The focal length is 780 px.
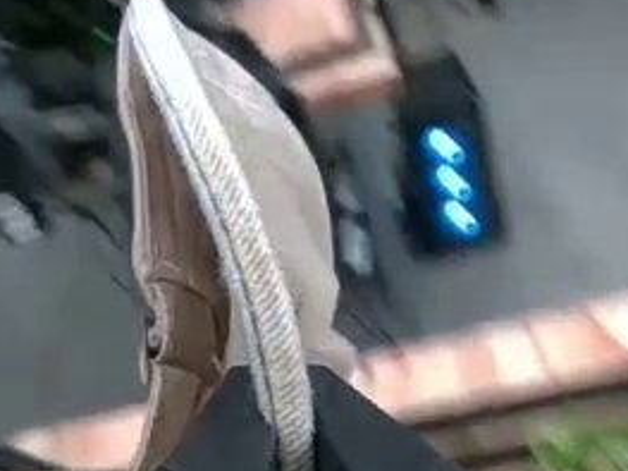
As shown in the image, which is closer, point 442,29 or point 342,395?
point 342,395

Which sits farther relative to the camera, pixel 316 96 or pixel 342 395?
pixel 316 96

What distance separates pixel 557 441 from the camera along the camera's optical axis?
566 millimetres

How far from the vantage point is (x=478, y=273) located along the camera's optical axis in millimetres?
2375

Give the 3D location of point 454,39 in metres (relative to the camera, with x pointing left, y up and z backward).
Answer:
(-0.682, 0.967, -4.029)

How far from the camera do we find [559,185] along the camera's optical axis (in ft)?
8.734

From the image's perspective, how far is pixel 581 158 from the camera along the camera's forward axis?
2754 mm

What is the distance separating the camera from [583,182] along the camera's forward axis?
2.635m

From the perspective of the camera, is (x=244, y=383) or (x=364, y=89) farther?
(x=364, y=89)

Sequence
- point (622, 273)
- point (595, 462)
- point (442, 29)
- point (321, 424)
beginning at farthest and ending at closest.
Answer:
point (442, 29) > point (622, 273) > point (595, 462) > point (321, 424)

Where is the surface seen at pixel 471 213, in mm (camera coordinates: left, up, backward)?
(-450, 60, -2353)

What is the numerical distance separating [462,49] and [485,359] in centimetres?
329.5

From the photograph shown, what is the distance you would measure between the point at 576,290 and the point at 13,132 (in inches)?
79.74

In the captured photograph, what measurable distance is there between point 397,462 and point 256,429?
1.6 cm

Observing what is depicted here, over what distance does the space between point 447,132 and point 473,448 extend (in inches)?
63.16

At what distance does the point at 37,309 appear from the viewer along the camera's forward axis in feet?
9.519

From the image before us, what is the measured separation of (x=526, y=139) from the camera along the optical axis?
117.12 inches

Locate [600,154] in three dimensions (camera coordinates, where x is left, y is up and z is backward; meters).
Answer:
(-0.946, 0.267, -2.749)

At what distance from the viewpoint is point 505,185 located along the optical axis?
2756mm

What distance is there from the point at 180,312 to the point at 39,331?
283.1 centimetres

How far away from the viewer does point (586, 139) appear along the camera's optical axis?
2.851 m

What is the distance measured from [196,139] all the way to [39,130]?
30.2cm

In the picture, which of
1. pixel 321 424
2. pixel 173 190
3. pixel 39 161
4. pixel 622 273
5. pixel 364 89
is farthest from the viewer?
pixel 622 273
